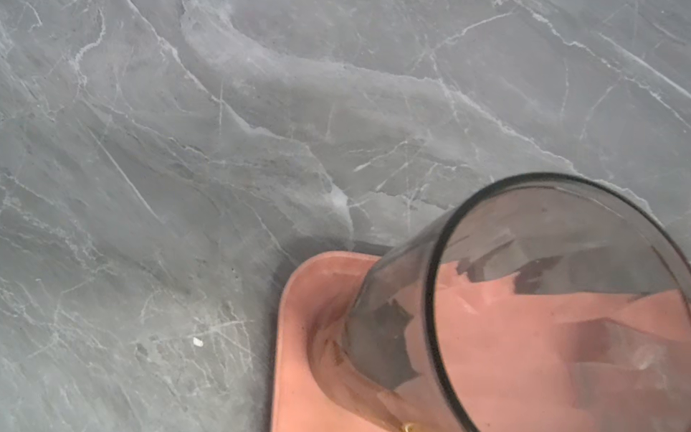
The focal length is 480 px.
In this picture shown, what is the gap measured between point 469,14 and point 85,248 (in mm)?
296

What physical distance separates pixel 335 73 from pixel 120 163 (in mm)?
148

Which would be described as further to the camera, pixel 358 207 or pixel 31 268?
pixel 358 207

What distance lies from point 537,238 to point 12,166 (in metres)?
0.251

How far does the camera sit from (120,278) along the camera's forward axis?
0.788ft

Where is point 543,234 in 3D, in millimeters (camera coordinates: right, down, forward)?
(59, 6, 182)

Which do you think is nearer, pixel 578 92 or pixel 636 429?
pixel 636 429

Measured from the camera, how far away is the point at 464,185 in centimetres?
33.5

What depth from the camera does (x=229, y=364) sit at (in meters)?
0.250

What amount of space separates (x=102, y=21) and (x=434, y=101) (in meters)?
0.217

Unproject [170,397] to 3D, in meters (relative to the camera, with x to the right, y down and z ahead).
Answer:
(-0.090, 0.089, 0.234)

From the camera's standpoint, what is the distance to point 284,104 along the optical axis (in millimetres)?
306

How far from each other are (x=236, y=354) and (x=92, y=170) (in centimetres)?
12.7

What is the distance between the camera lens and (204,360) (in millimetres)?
246

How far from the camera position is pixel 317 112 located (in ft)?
1.026

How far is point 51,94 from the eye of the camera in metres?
0.252

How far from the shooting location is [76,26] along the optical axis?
0.883ft

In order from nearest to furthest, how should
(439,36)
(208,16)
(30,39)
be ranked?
(30,39) < (208,16) < (439,36)

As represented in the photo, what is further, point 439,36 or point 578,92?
point 578,92

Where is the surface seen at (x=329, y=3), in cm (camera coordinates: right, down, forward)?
(-1.4, -13.2, 33.9)

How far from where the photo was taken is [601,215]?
0.171 metres

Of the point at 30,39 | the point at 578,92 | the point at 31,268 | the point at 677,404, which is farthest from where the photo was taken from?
the point at 578,92

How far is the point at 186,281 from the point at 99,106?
11.2cm
